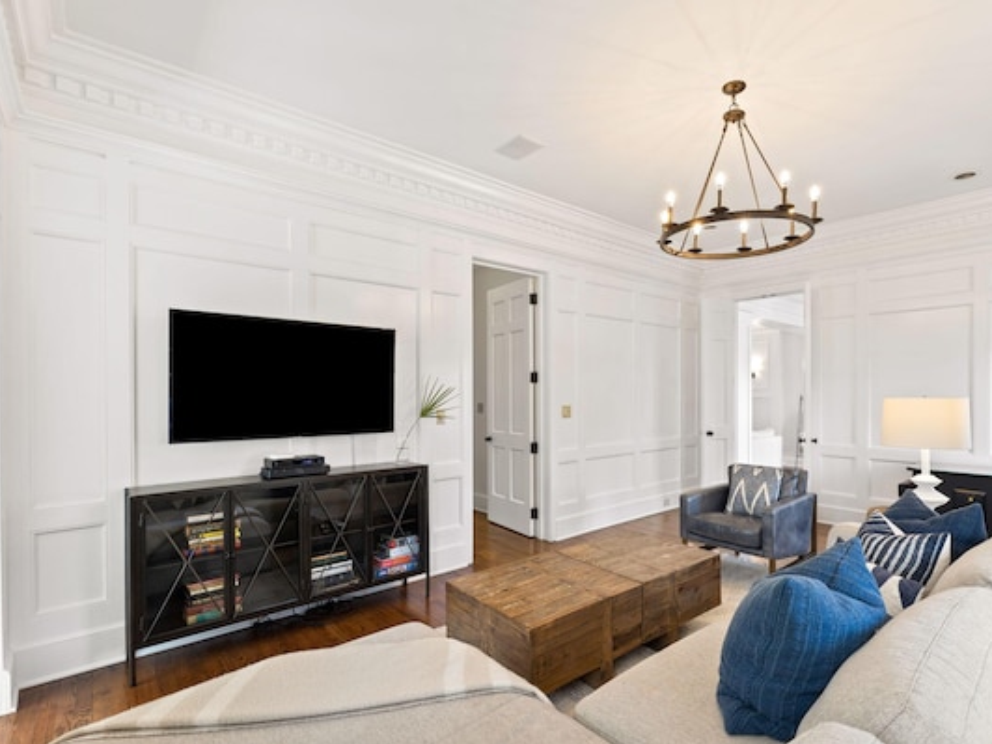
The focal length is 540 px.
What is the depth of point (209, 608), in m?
2.635
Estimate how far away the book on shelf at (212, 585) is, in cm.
264.0
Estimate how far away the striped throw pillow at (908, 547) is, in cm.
189.3
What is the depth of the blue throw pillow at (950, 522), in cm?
199.3
